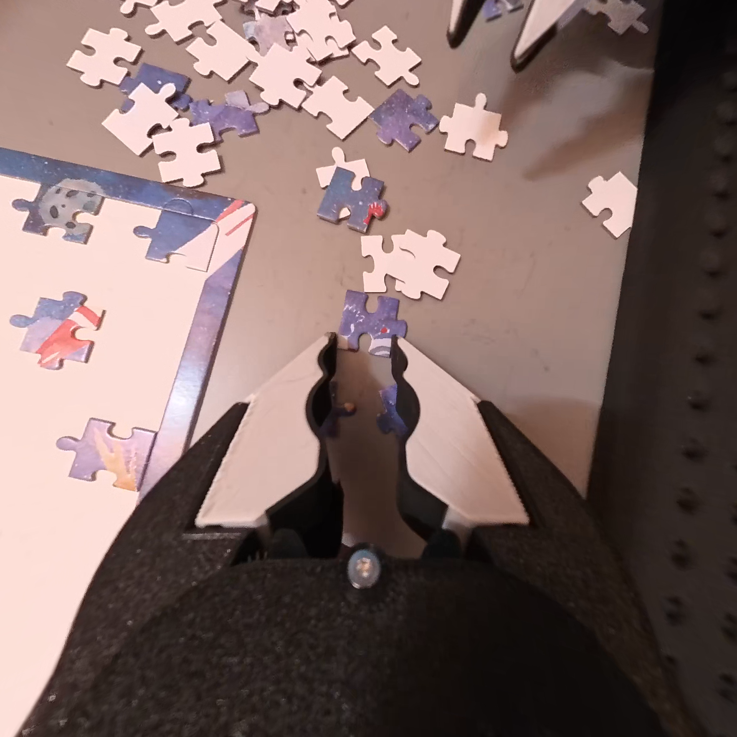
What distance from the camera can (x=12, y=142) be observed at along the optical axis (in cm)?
16.3

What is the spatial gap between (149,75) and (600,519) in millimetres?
324

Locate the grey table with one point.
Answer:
(287, 255)

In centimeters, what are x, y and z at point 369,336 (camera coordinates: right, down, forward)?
(0.0, -1.6, 15.6)

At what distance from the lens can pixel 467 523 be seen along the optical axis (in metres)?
0.063

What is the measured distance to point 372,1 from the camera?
187 millimetres

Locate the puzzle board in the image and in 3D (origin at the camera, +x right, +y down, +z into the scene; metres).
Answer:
(207,319), at (-0.080, -0.025, 0.154)

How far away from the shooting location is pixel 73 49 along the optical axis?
0.173 meters

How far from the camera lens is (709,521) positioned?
129 millimetres

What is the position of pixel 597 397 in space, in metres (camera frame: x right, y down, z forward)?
(0.116, 0.014, 0.156)

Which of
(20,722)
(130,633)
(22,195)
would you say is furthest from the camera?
(22,195)

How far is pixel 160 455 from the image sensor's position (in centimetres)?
14.3

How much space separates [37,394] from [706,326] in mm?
313

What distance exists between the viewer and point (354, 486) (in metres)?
0.145

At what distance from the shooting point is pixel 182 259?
6.22 inches

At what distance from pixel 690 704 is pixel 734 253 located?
19.3 centimetres

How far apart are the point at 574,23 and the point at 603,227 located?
0.136m

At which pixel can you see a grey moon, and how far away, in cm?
[60, 211], 15.9 cm

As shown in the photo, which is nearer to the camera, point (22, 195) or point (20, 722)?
point (20, 722)

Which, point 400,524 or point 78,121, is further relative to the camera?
point 78,121
